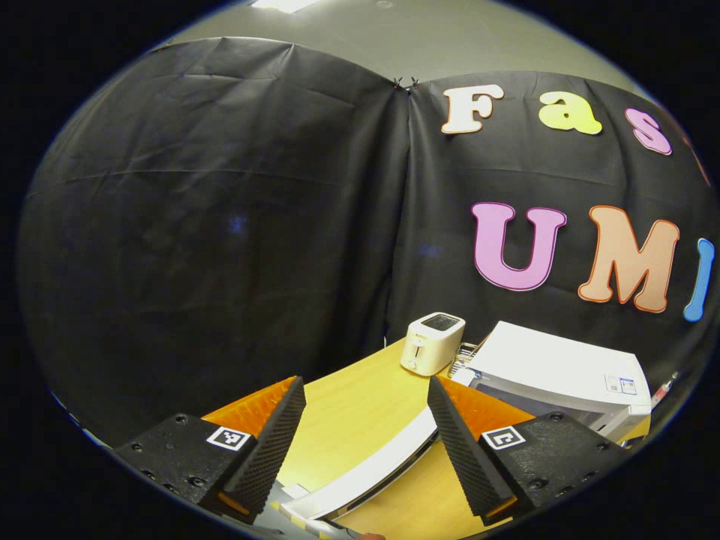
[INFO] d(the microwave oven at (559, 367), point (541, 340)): 10 centimeters
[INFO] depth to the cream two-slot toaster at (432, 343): 56 centimeters
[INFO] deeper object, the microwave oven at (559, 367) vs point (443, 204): point (443, 204)
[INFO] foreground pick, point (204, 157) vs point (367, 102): point (204, 157)
